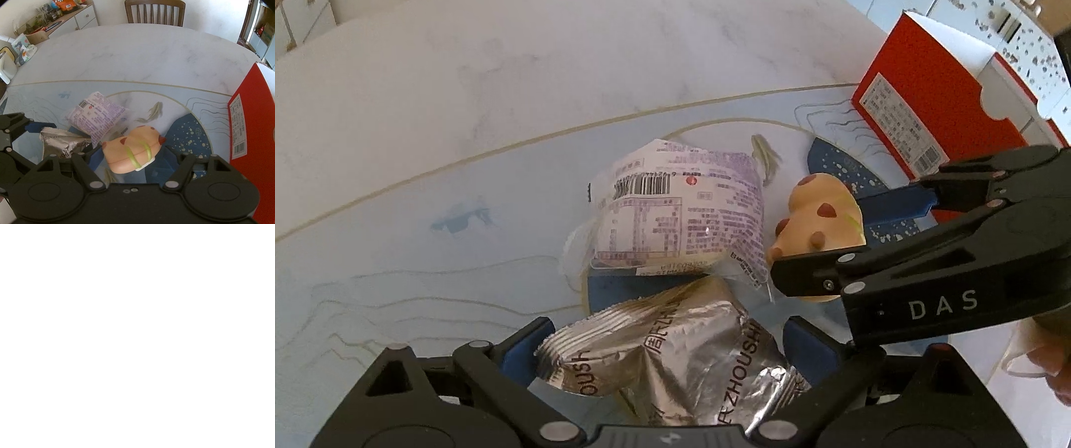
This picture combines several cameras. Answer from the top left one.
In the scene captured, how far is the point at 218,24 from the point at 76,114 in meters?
1.197

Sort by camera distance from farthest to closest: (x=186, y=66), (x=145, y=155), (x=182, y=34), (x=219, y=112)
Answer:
(x=182, y=34)
(x=186, y=66)
(x=219, y=112)
(x=145, y=155)

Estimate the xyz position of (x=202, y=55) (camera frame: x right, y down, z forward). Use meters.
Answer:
(0.172, -0.160, 0.267)

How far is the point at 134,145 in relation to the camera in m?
0.126

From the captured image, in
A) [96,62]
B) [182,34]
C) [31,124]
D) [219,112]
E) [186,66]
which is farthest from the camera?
[182,34]

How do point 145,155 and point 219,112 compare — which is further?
point 219,112

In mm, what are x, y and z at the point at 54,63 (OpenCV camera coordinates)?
(-252, -172, 318)

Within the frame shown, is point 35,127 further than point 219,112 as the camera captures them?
No

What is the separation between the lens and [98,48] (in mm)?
314

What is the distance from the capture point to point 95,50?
310 mm

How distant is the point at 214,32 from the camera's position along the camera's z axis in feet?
2.481

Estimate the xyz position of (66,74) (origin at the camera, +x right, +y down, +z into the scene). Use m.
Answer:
(-0.175, -0.111, 0.279)

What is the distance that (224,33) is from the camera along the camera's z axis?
0.718 m

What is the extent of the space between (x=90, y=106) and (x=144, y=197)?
14.6 cm

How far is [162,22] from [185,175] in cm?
111.6

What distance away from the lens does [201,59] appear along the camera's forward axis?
25.9 cm

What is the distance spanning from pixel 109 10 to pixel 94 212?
121.7 cm

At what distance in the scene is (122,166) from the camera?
119mm

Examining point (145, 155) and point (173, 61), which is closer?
point (145, 155)

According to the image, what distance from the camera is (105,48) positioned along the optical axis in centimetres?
30.9

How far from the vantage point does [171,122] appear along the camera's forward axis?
7.65 inches

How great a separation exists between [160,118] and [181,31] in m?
0.326

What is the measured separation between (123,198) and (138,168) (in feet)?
0.288
